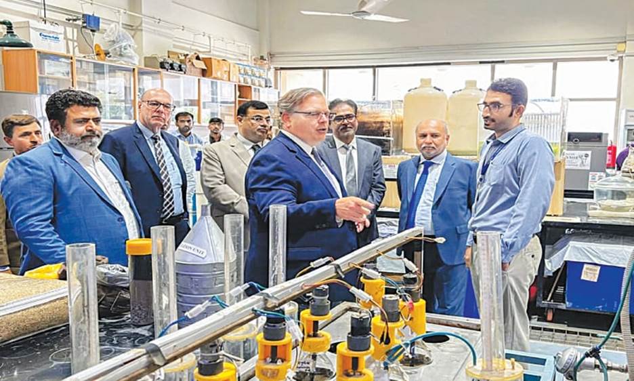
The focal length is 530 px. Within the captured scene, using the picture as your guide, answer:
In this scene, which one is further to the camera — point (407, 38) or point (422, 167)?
point (407, 38)

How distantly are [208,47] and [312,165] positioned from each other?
659cm

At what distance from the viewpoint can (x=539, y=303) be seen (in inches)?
140

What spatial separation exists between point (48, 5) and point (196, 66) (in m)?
1.84

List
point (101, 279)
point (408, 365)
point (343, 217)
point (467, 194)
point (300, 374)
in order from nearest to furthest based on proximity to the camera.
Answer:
point (300, 374)
point (408, 365)
point (101, 279)
point (343, 217)
point (467, 194)

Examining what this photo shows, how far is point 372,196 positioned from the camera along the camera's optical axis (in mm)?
3072

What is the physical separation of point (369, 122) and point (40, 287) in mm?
2731

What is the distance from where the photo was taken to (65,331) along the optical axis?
124 centimetres

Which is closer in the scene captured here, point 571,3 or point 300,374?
point 300,374

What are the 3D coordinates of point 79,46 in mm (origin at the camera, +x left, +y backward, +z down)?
(2659, -5988, -1612)

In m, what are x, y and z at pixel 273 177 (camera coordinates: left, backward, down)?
(0.16, -1.91, -0.05)

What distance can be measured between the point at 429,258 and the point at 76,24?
197 inches

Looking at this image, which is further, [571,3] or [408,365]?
[571,3]

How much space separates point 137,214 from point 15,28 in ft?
12.2

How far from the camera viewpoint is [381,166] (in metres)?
3.15

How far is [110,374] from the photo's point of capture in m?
0.62

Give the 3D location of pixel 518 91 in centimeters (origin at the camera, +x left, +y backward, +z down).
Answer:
(-94, -249, -46)

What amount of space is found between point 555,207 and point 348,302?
2.51m

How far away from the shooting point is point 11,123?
10.2 ft

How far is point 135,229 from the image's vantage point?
7.10ft

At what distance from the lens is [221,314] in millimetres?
781

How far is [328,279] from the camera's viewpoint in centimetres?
105

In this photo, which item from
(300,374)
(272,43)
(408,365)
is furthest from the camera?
(272,43)
